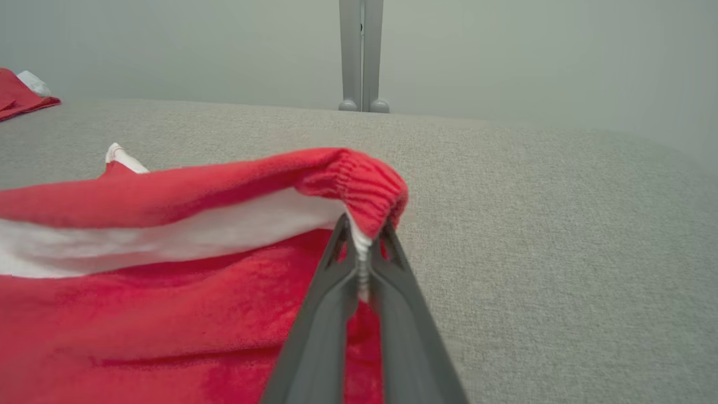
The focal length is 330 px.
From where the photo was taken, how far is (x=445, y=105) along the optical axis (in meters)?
0.660

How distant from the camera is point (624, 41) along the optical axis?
541 millimetres

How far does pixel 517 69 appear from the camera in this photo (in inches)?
23.50

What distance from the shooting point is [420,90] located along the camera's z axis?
64.8 cm

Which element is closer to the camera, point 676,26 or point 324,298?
point 324,298

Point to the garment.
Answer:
[127, 328]

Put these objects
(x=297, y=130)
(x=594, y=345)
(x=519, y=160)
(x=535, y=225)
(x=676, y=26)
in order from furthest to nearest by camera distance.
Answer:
(x=676, y=26) > (x=297, y=130) > (x=519, y=160) > (x=535, y=225) > (x=594, y=345)

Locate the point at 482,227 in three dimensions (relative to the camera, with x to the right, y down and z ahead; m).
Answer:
(0.089, 0.019, 0.237)

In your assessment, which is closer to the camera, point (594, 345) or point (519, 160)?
point (594, 345)

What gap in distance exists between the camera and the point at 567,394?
161mm

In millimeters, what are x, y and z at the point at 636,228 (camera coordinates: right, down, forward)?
(209, 20, 244)

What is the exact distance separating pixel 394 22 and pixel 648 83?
0.475 metres

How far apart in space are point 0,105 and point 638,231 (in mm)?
680

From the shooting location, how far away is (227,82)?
0.679 m

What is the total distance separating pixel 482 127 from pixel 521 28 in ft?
1.028

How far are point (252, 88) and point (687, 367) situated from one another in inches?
28.69

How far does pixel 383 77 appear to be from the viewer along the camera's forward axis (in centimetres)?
63.9

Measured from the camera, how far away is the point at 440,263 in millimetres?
213
